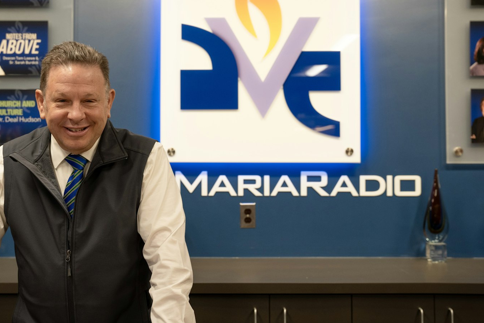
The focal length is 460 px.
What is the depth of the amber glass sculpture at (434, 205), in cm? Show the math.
Endpoints: (436, 168), (435, 242)
Actual size ≈ 39.1 cm
Size in pixels = √((436 - 435)² + (242 - 168)²) = 74 px
Distance from the camera = focal length · actual size / size in pixels = 460 · 39.1 / 74 = 243.1 cm
